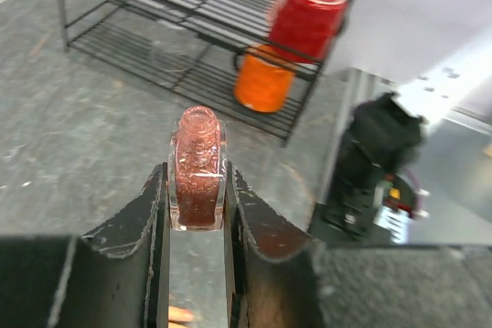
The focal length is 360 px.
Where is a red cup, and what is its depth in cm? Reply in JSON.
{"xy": [305, 16], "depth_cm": 45.8}
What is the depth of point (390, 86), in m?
0.751
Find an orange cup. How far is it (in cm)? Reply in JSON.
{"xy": [263, 85], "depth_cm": 57.4}
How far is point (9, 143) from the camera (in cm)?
49.9
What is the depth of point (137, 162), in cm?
51.2
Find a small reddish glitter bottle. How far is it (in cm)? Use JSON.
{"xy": [198, 171], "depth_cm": 12.1}
